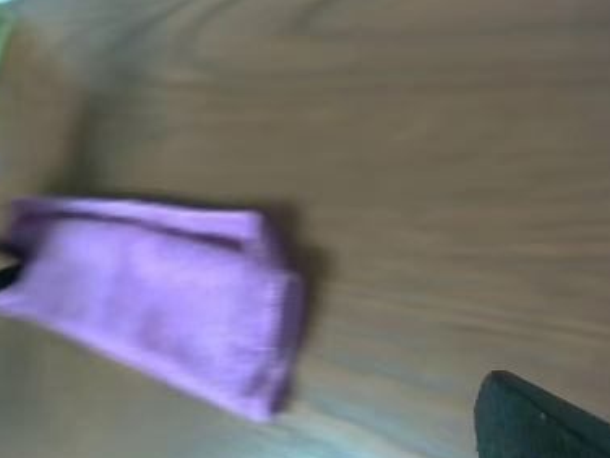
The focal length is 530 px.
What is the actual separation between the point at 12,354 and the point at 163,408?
0.19m

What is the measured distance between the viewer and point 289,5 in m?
0.34

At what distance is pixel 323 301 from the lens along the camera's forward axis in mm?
286

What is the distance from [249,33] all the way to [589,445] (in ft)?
1.09

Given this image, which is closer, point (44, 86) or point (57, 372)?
point (57, 372)

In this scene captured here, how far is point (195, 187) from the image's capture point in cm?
35.2

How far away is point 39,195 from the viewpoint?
0.45 meters

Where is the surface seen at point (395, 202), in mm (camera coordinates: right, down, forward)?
(44, -14, 278)

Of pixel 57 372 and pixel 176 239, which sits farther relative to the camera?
pixel 57 372

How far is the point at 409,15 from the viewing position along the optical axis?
0.29m

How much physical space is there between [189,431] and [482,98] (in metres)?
0.24

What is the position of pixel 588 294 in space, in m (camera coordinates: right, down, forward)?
(0.110, 0.026, 0.229)

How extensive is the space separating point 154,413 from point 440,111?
0.812 ft

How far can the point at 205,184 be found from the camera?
1.141 feet

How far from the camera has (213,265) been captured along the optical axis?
0.32 m

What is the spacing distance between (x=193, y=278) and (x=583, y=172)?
208mm

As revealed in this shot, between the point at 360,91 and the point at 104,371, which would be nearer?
the point at 360,91

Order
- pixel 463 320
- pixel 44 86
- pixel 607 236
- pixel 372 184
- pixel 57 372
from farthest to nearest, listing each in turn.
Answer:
pixel 44 86
pixel 57 372
pixel 372 184
pixel 463 320
pixel 607 236

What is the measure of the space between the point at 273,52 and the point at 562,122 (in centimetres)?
17.4

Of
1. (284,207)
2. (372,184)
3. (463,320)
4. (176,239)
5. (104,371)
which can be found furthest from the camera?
(104,371)

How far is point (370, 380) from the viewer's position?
0.27 m

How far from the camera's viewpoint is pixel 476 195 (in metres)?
0.26

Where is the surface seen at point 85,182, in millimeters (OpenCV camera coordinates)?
(-185, -39, 420)
